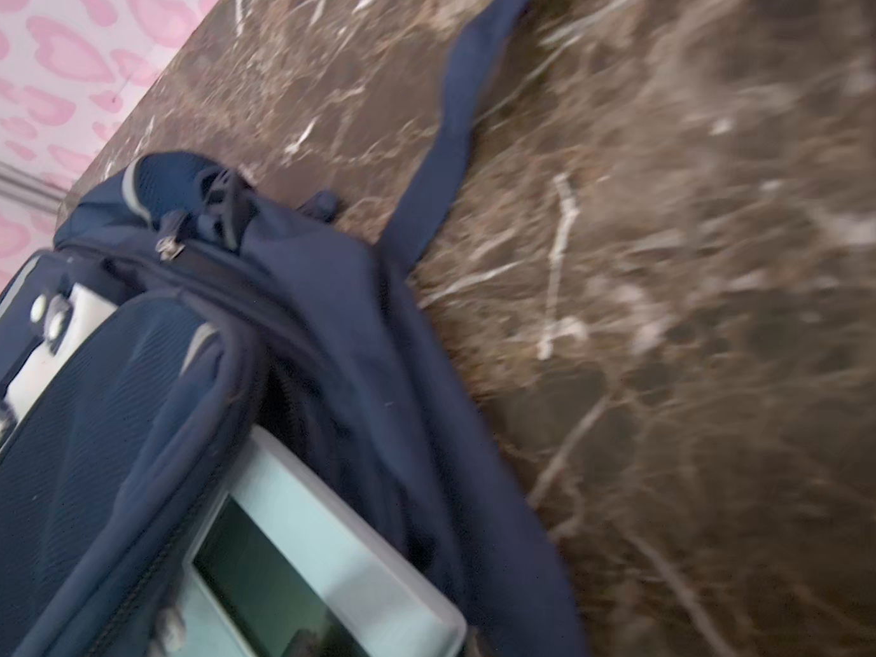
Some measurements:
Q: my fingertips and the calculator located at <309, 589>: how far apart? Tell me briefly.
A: The calculator located at <309, 589> is located 0.020 metres from the end effector's fingertips.
